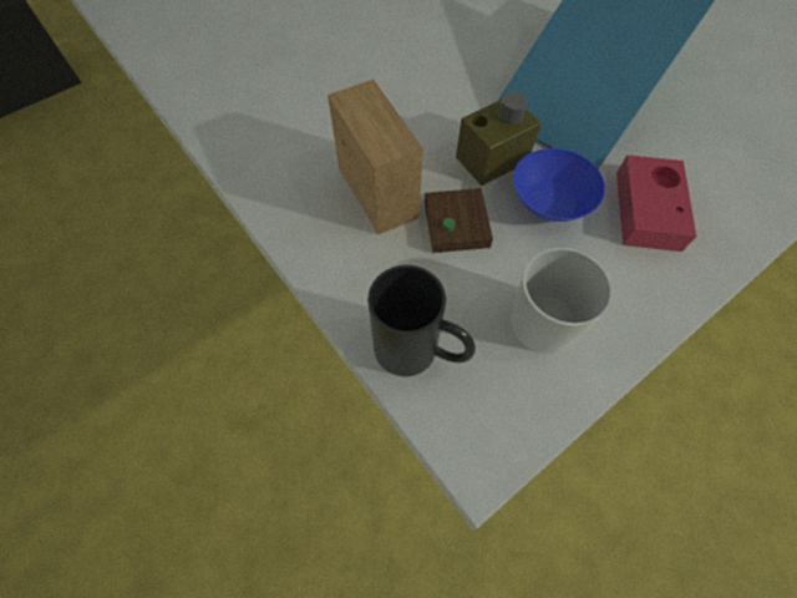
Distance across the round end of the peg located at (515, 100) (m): 0.029
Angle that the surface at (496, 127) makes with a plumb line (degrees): 89
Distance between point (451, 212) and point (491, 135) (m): 0.100
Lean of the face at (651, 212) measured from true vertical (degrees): 90
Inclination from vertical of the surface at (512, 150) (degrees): 0
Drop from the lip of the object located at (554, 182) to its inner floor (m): 0.033
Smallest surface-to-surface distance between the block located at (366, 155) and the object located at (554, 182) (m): 0.112
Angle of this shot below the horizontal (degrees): 63
